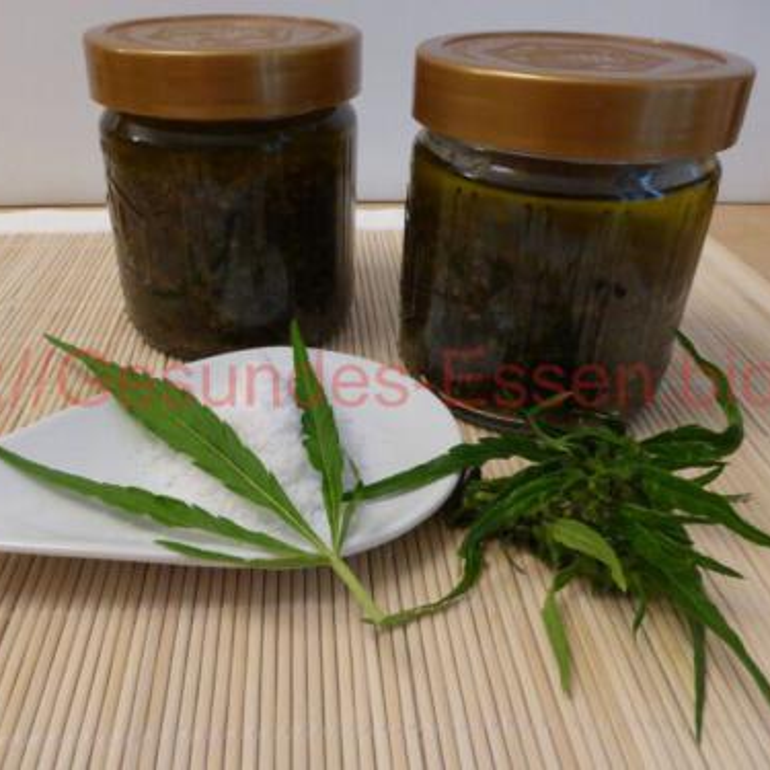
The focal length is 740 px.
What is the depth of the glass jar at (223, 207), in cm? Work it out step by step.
Opposite edges: (219, 14), (219, 353)
Physical span ≈ 11.8 cm
Span in pixels = 353 - 14 = 339 px
Distance = focal length · physical span / span in pixels = 740 · 11.8 / 339 = 25.8 cm
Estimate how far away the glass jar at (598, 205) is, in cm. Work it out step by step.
Opposite edges: (576, 31), (576, 407)
Physical span ≈ 11.4 cm
Span in pixels = 407 - 31 = 376 px
Distance = focal length · physical span / span in pixels = 740 · 11.4 / 376 = 22.4 cm
